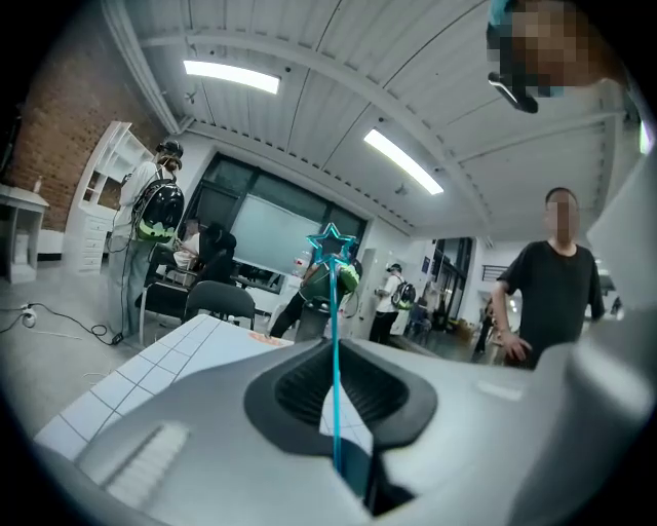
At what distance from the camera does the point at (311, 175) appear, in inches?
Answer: I'd say 108.0 in.
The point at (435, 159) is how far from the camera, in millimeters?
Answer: I'd estimate 1618 mm.
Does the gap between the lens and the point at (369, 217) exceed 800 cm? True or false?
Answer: false
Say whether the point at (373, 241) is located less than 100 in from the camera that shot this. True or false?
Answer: false
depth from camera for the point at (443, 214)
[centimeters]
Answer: Somewhere near 269.0 cm.
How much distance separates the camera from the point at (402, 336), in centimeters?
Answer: Somewhere near 319.2 cm.
